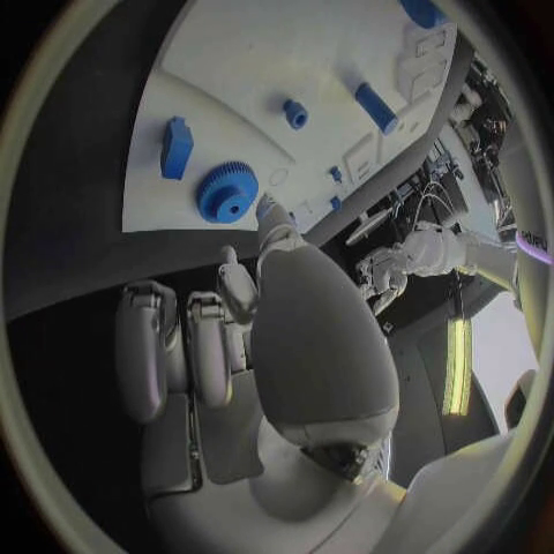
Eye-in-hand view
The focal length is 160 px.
From where the picture was taken, the gear at 226,192 is about 4.7 in away.
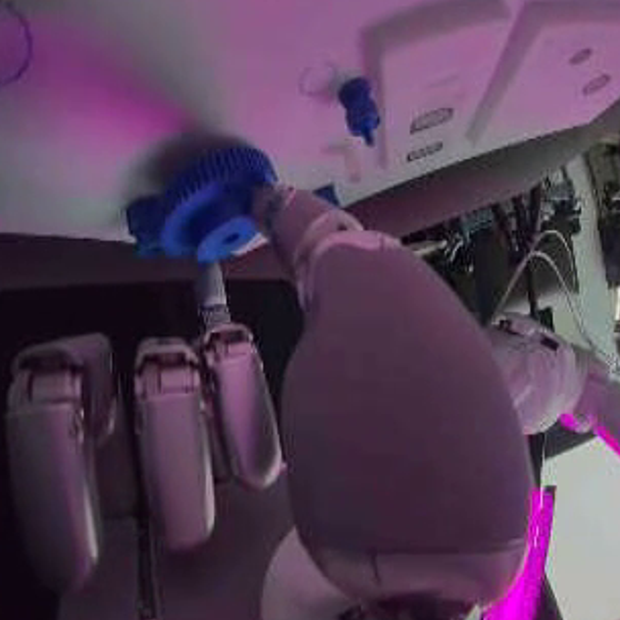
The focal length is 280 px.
From where the picture was taken, point 372,166 is about 7.1 in away.
